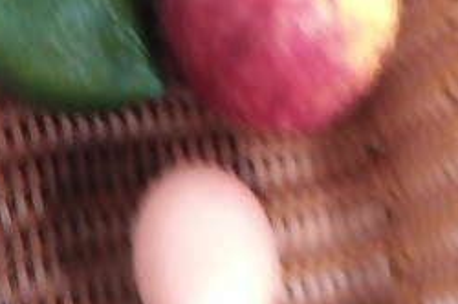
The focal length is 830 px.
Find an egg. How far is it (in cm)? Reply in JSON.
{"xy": [206, 246], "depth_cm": 24.0}
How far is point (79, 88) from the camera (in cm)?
24.5
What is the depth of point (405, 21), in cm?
27.6
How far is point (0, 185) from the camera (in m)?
0.271
